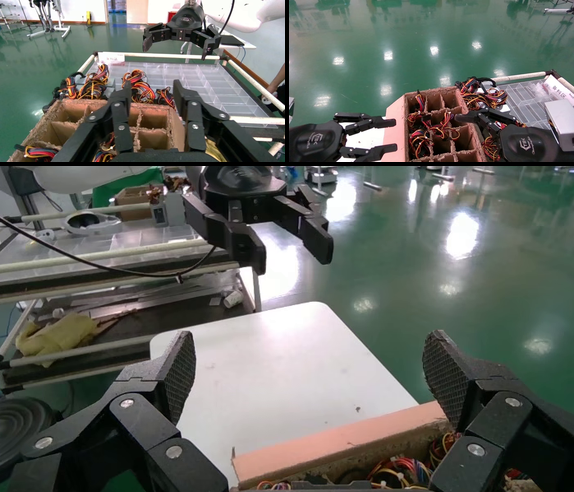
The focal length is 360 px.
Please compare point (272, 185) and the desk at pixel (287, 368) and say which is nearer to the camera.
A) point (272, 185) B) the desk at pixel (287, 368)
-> A
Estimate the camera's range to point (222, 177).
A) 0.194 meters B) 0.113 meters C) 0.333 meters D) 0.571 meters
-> C
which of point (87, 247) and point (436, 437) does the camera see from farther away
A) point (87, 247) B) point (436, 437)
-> A
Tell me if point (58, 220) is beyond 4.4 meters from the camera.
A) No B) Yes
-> A
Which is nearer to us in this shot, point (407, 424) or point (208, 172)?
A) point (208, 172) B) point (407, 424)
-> A
